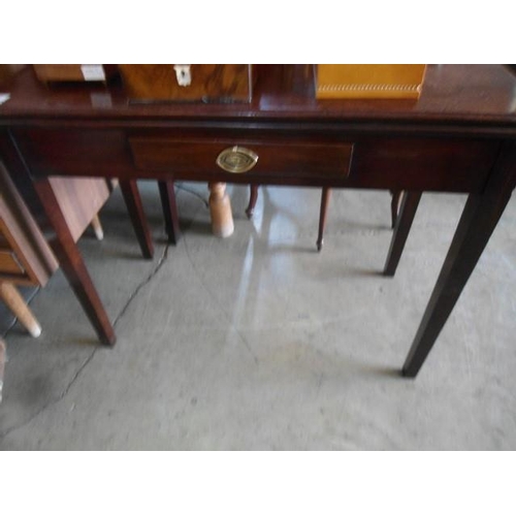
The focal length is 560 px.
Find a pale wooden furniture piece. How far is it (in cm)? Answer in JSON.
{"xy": [220, 211], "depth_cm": 202.9}
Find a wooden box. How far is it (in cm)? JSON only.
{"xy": [188, 83], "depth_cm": 106.6}
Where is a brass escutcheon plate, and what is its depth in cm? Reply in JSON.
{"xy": [236, 159], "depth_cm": 111.8}
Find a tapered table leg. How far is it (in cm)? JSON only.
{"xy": [73, 264], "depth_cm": 142.0}
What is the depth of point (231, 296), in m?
1.87
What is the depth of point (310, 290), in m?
1.88
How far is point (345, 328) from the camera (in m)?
1.75
